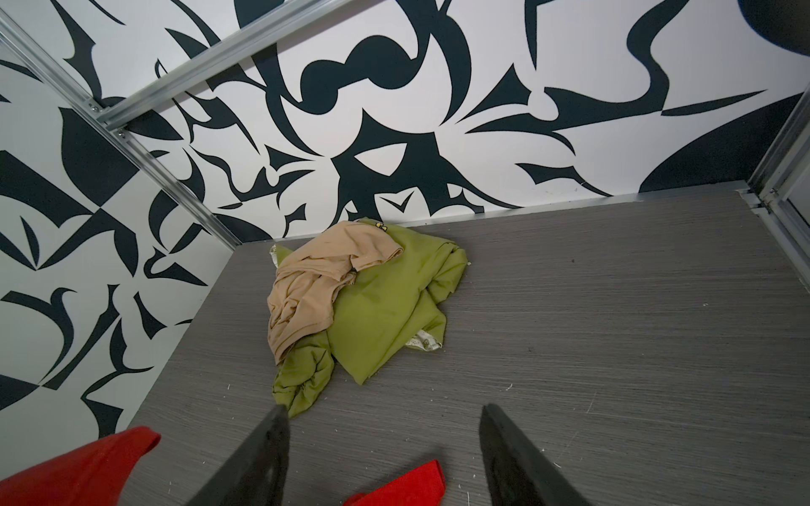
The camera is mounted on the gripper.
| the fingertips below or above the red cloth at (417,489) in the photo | above |
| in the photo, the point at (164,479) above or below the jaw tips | below |
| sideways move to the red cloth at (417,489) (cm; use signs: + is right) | +4.0 |
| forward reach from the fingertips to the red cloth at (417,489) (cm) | 12.5 |
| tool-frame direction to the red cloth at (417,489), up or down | down |
